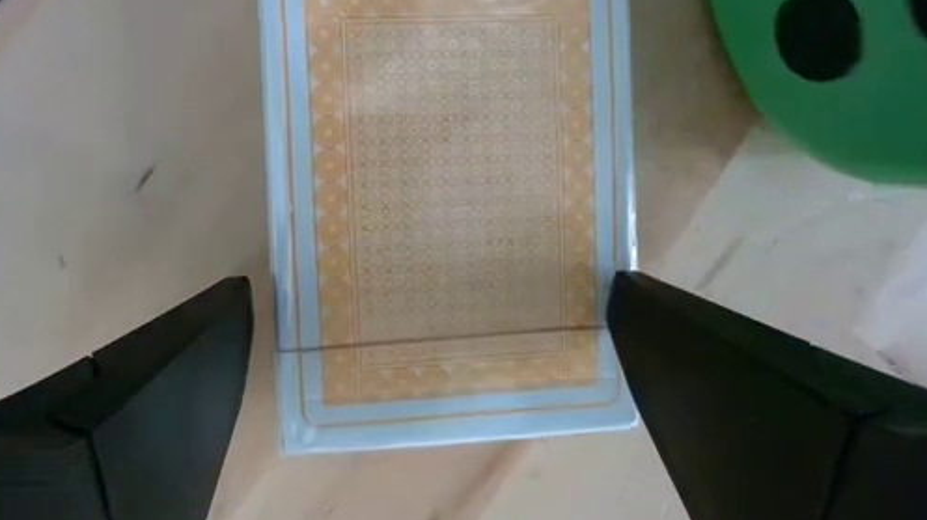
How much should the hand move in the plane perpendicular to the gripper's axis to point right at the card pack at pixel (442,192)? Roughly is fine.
Move 0 centimeters to the left and 2 centimeters up to align with the card pack at pixel (442,192).
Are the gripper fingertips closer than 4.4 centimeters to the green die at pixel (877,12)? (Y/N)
N.
